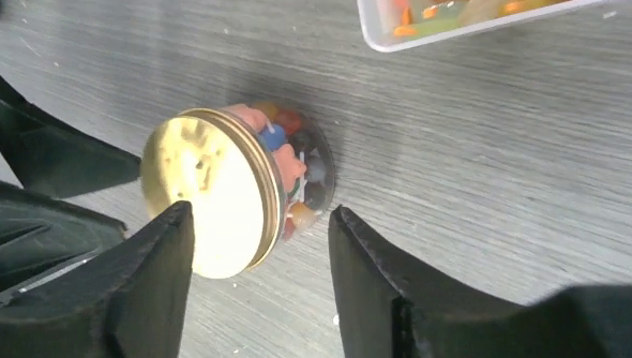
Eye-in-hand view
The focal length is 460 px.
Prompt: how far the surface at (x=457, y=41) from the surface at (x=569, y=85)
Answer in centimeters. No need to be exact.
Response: The straight-line distance between the surface at (x=457, y=41) and the surface at (x=569, y=85) is 5 centimeters.

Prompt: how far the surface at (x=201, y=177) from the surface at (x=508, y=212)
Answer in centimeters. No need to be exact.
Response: The straight-line distance between the surface at (x=201, y=177) and the surface at (x=508, y=212) is 14 centimeters.

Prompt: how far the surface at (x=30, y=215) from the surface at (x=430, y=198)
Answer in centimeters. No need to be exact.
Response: The straight-line distance between the surface at (x=30, y=215) and the surface at (x=430, y=198) is 19 centimeters.

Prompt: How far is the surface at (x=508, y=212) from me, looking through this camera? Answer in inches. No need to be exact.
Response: The camera sees the surface at (x=508, y=212) at a depth of 8 inches.

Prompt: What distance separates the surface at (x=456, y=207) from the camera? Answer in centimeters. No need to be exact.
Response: From where the picture was taken, the surface at (x=456, y=207) is about 23 centimeters away.

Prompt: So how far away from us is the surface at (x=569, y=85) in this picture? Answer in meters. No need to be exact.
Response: The camera is separated from the surface at (x=569, y=85) by 0.19 meters.

